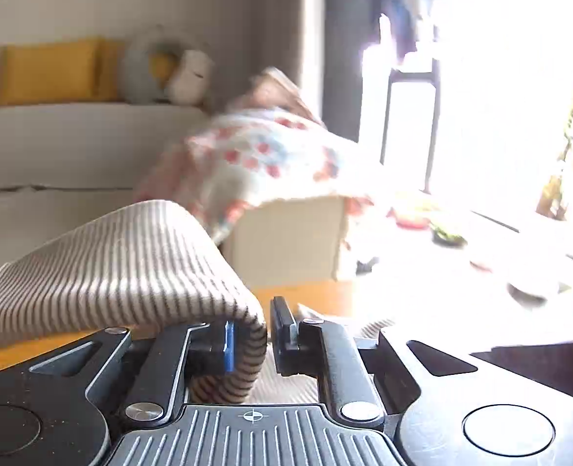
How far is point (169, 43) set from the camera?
3.523 feet

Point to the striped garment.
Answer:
[112,275]

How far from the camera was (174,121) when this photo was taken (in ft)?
3.720

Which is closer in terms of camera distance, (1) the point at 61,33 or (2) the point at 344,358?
(2) the point at 344,358

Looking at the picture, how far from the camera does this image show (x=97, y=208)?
834 millimetres

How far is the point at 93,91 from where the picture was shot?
43.54 inches

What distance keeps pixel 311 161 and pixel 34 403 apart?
604 millimetres

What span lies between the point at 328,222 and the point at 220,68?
0.896 m

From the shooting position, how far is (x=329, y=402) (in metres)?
0.069

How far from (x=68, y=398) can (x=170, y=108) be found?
120.2cm

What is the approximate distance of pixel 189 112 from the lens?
3.756 feet

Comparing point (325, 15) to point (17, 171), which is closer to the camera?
point (17, 171)

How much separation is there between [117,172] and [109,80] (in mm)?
362

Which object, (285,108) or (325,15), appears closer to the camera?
(285,108)

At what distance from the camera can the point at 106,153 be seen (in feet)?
3.522

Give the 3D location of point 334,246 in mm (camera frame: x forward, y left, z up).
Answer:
(701, -92, -26)

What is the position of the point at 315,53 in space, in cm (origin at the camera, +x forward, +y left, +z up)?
(111.4, -10.7, 59.4)

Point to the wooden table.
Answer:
(299,289)

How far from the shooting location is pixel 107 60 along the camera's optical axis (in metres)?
1.105
